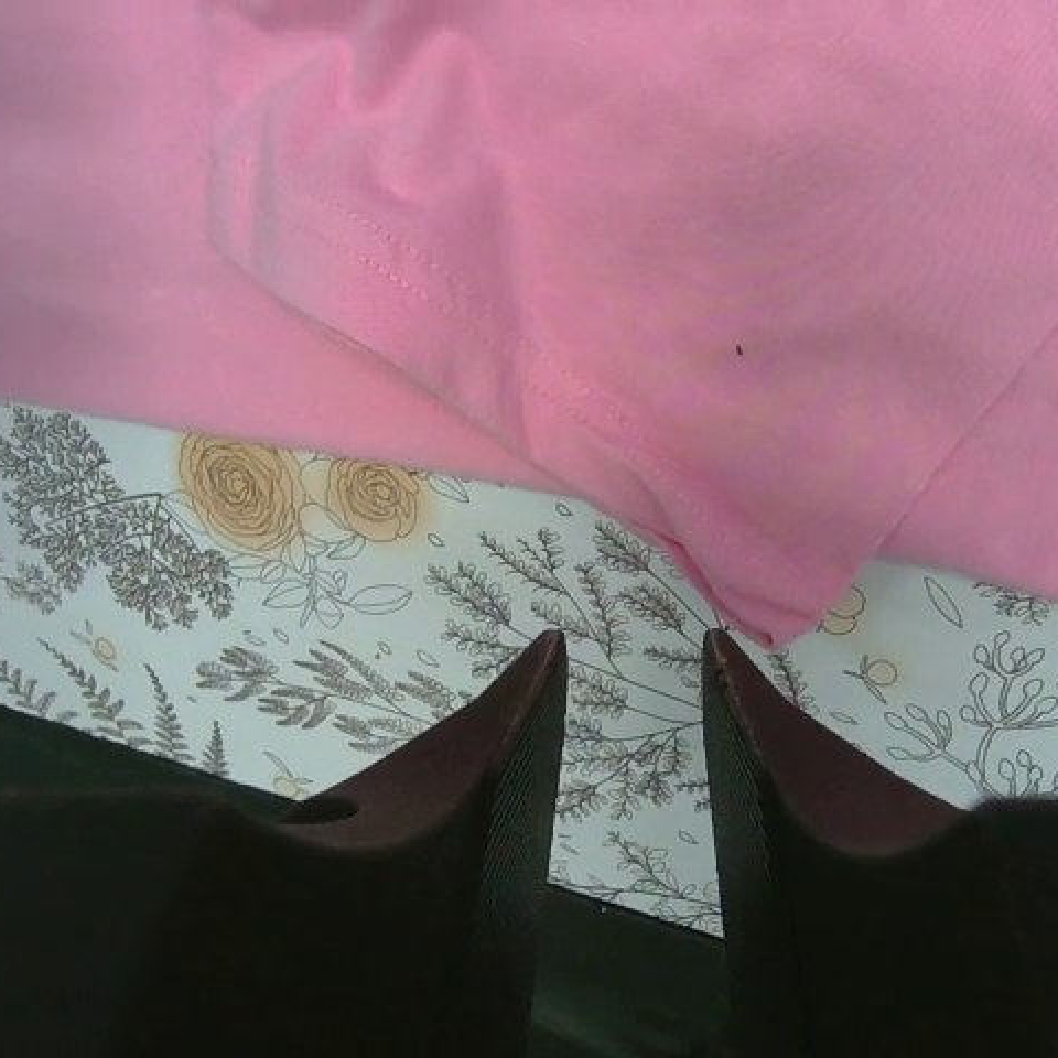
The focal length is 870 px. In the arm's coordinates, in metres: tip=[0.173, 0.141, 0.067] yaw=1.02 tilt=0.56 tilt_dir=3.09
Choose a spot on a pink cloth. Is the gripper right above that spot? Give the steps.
Pink cloth: at (1015, 247)
Where the gripper would land: (696, 550)
Gap right in the image ≈ 0.055 m
Gap up in the image ≈ 0.065 m
Image right, in the arm's axes = (cos(yaw), sin(yaw)) = (cos(1.02), sin(1.02)) = (0.523, 0.852)
Image up, in the arm's axes = (-sin(yaw), cos(yaw)) = (-0.852, 0.523)
Move = gap right * image right + gap up * image up = 0.055 * (0.523, 0.852) + 0.065 * (-0.852, 0.523) = (-0.027, 0.081) m
Target = tip + move = (0.173, 0.141) + (-0.027, 0.081) = (0.146, 0.222) m
Distance to move = sqrt((-0.027)^2 + 0.081^2) = 0.085 m
Lined up (within 0.02 m)? 0.085 >= 0.02, so no
